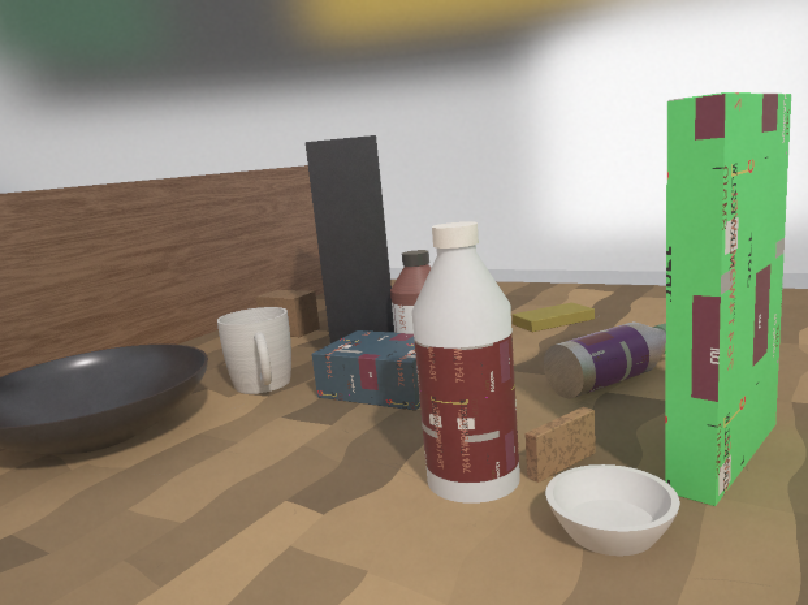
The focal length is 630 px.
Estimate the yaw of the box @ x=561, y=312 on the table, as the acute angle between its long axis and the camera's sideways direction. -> 21 degrees
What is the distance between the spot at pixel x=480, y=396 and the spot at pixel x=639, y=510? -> 11.8 cm
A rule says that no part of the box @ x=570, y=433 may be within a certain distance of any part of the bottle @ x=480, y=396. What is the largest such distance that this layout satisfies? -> 0.5 cm
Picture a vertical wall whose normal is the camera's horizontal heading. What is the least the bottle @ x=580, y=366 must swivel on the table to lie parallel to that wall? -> 31 degrees
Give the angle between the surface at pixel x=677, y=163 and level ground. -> 90 degrees
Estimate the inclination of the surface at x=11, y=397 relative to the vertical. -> 44 degrees
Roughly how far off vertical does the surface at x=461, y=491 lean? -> 0 degrees
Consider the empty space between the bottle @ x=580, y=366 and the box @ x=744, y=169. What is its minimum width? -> 9.6 cm
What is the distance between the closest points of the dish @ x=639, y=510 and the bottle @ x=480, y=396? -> 3.6 cm
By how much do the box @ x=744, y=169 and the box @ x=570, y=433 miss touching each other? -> 6.2 cm
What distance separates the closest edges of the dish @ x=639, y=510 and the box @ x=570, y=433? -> 3.1 cm
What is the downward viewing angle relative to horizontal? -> 13 degrees
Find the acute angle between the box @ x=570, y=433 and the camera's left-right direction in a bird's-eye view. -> 36 degrees
